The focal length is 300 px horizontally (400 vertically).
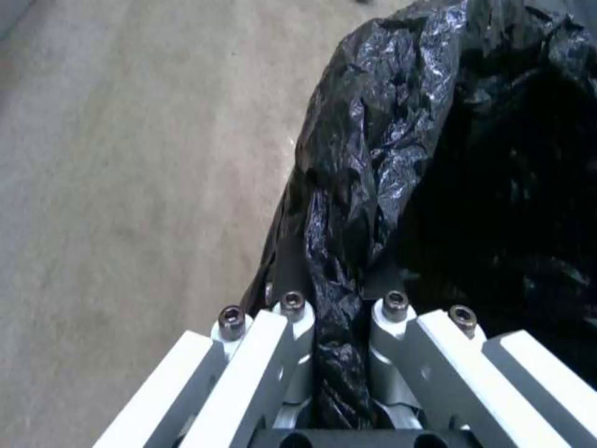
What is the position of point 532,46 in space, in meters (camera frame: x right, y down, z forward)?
(0.109, -0.063, 0.140)

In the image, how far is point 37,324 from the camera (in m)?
0.38

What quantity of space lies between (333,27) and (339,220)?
880mm

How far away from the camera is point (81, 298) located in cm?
40.4

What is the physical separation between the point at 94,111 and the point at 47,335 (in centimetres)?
28.7

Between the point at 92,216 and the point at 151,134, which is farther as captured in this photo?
the point at 151,134

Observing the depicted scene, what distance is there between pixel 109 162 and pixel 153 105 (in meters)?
0.12

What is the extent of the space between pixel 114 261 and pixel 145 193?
10.0cm

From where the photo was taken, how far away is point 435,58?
12.4cm

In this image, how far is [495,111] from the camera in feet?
0.51

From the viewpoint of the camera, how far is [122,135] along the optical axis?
519mm

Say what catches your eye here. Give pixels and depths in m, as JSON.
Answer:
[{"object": "black liner", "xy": [374, 155], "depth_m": 0.109}]

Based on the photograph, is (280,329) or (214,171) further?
(214,171)

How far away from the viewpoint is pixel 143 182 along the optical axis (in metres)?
0.50

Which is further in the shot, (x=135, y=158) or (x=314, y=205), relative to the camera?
(x=135, y=158)

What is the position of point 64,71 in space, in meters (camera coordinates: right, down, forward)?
(-0.406, -0.203, 0.521)

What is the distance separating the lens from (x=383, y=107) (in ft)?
0.37

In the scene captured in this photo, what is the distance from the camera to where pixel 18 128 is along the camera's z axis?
0.46 meters
